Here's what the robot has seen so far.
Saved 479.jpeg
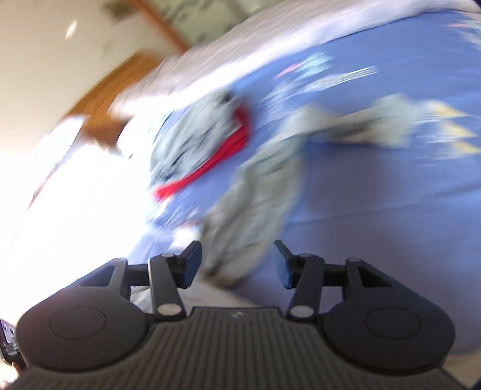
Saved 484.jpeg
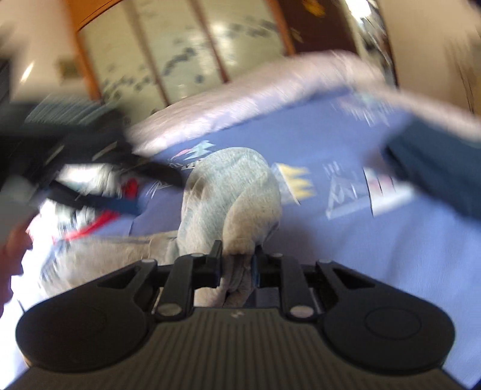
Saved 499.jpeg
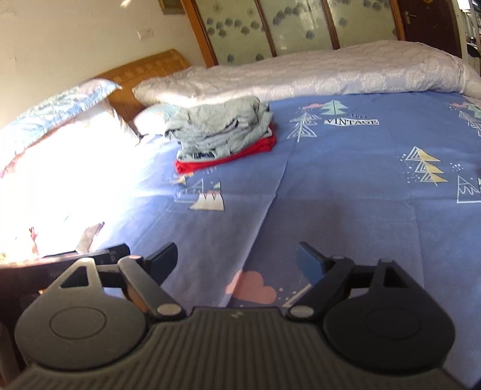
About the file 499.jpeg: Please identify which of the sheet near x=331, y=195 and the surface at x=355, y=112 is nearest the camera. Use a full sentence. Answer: The sheet near x=331, y=195 and the surface at x=355, y=112 differ in depth, and the closer of them is the sheet near x=331, y=195.
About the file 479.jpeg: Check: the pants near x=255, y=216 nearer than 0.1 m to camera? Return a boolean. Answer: false
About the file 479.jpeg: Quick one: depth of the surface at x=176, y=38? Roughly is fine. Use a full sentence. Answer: The picture puts the surface at x=176, y=38 at a depth of 1.82 m.
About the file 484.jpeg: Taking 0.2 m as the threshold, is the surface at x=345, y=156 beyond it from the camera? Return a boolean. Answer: true
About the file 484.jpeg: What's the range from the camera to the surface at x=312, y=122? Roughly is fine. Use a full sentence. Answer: The z-distance from the camera to the surface at x=312, y=122 is 0.57 m.
